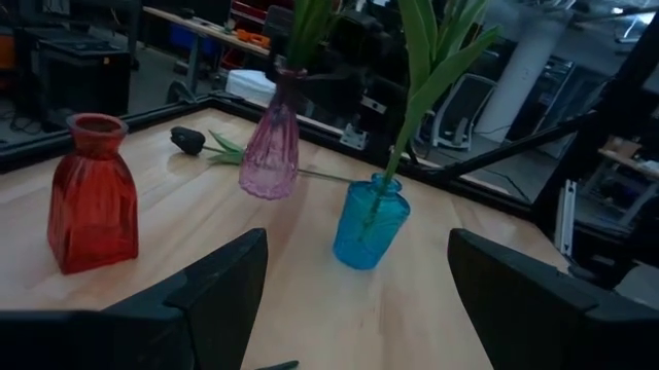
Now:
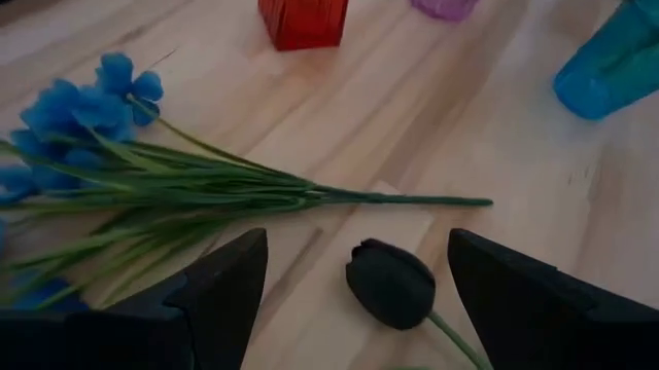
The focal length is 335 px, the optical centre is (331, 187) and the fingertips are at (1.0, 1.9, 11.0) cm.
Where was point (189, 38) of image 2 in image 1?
out of view
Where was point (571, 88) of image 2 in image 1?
[345, 250]
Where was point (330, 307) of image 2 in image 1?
out of view
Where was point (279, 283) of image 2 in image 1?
out of view
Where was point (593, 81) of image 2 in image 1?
[357, 243]
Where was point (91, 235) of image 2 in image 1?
out of view
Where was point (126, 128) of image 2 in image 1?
out of view
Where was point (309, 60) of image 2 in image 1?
[103, 276]
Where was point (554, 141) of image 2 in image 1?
[343, 293]
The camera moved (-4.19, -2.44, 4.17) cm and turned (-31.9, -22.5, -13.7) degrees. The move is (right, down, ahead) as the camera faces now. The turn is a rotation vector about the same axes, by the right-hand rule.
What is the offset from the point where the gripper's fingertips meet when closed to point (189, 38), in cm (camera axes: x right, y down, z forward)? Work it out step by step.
In image 1: out of view, so can't triangulate
Depth by eye ≈ 22.8 cm
Right of the camera ≈ -9.8 cm
Down from the camera ≈ -10.3 cm
From the fingertips = (right, down, depth) - fingertips = (-9.8, -10.3, 22.8) - (1.0, 1.9, 11.0) = (-10.8, -12.2, 11.8) cm
Between the fingers? no
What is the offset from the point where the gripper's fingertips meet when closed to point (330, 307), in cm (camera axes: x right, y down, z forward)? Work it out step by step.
In image 1: out of view, so can't triangulate
Depth by eye ≈ 17.2 cm
Right of the camera = (x - centre x) × depth / focal length = (330 - 331) × 17.2 / 335 = -0.1 cm
Down from the camera = (y - centre y) × depth / focal length = (307 - 187) × 17.2 / 335 = 6.2 cm
From the fingertips = (right, down, depth) - fingertips = (-0.1, 6.2, 17.2) - (1.0, 1.9, 11.0) = (-1.1, 4.3, 6.2) cm
Between the fingers? no
